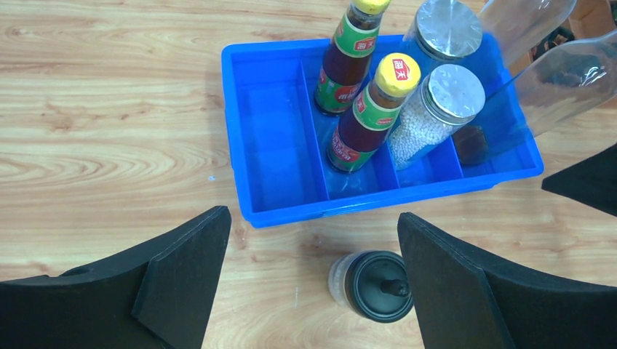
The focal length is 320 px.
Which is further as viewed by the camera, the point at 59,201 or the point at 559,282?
the point at 59,201

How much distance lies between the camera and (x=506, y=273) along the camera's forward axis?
0.077m

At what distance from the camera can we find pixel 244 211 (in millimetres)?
297

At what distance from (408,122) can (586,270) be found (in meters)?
0.351

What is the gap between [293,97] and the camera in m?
0.431

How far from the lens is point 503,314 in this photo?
67 millimetres

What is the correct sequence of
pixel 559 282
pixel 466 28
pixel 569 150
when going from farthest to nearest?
pixel 569 150
pixel 466 28
pixel 559 282

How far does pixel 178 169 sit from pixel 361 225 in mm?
237

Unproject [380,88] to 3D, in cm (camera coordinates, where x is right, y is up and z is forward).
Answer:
(5.1, 6.9, 24.2)

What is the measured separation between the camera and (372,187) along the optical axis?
1.332ft

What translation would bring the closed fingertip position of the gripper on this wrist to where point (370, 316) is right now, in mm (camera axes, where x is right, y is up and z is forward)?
(49, -100, 117)

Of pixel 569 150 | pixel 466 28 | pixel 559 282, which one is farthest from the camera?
pixel 569 150

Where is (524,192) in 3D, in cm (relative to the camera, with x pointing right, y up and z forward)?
(30.3, -2.1, 44.7)

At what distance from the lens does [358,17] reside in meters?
0.268

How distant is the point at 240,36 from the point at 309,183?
0.774 ft

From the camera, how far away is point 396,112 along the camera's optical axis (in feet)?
0.877

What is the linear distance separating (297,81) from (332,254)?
0.228 metres

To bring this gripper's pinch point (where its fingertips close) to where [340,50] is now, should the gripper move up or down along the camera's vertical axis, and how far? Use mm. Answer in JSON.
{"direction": "up", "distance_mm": 143}

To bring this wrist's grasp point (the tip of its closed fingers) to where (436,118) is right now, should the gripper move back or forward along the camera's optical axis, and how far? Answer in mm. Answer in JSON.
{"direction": "forward", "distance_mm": 141}

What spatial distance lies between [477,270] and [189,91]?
0.416 m

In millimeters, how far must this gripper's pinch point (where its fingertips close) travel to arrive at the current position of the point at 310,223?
244

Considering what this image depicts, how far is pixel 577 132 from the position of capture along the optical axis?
0.490 metres

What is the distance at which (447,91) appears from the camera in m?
0.282

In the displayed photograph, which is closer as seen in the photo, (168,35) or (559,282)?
(559,282)

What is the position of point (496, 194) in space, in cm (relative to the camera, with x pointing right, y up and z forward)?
(25.7, -2.4, 43.9)

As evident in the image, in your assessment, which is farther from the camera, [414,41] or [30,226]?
[30,226]

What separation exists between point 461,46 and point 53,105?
47.0 centimetres
